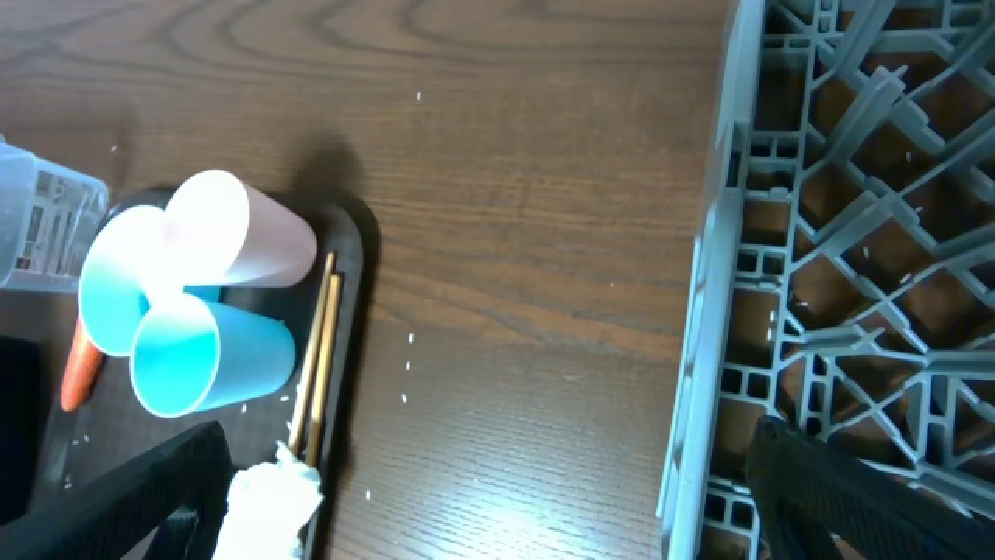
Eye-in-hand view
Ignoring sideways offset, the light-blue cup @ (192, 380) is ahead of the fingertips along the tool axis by 210mm.
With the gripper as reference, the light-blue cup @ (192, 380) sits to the left.
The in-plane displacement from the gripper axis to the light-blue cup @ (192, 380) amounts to 207mm to the left and 135mm down.
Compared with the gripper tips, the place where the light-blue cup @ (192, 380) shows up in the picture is higher.
